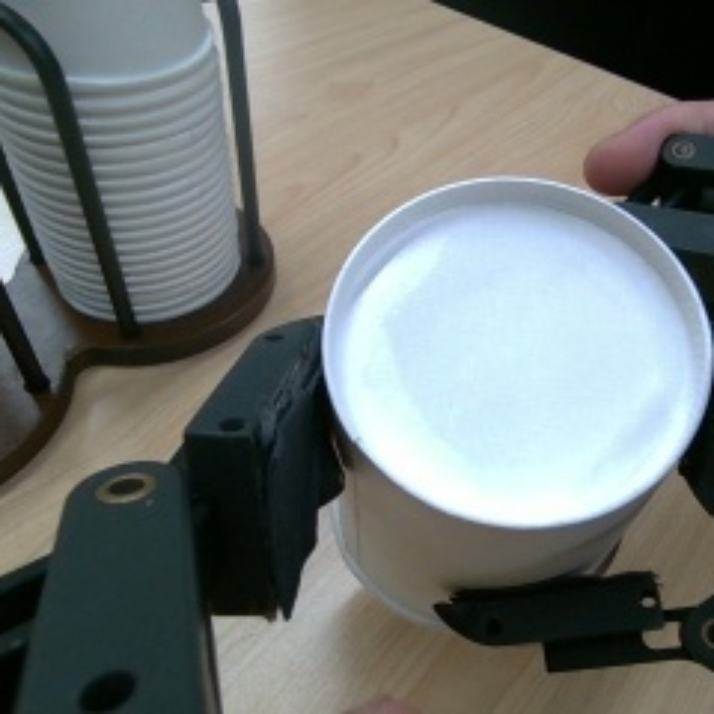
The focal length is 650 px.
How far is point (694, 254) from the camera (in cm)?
12.8
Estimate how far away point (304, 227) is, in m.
0.333
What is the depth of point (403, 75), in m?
0.472
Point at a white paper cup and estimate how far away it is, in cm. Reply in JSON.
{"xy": [519, 331], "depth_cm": 9.1}
